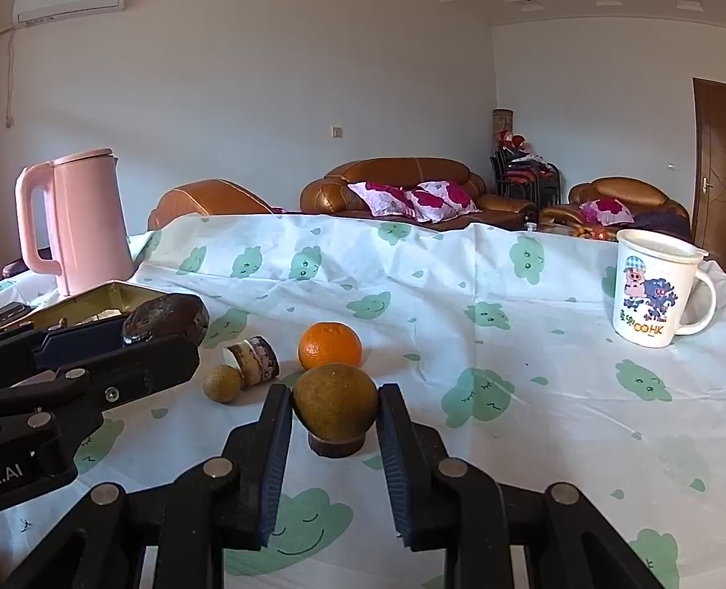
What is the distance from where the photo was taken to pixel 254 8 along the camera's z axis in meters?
2.198

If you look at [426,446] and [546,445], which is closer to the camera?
[426,446]

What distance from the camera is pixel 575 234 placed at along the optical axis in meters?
2.019

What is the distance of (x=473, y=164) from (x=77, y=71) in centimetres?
401.5

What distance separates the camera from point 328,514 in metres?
0.160

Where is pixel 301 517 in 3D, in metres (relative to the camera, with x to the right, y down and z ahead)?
(-0.028, 0.107, 0.156)

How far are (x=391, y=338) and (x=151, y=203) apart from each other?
2.433 m

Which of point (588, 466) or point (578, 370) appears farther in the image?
point (578, 370)

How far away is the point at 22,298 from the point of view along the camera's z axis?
420mm

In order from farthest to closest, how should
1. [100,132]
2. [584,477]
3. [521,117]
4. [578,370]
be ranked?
1. [521,117]
2. [100,132]
3. [578,370]
4. [584,477]

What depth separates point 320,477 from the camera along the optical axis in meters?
0.183

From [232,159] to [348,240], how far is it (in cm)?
236.2

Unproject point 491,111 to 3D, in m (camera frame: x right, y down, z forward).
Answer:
(1.663, -2.305, 4.194)

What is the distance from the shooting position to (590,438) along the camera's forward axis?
19.3 cm

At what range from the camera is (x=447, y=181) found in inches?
134.16

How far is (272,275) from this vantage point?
49.5 centimetres

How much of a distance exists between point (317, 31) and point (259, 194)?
1509mm

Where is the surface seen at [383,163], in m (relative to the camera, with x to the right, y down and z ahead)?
(0.189, -1.120, 3.104)

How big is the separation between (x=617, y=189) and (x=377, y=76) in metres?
2.606

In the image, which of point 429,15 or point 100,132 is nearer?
point 100,132

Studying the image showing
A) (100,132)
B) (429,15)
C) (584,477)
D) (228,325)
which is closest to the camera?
(584,477)

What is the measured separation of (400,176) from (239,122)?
1410 mm

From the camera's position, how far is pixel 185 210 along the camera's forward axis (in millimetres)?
1452
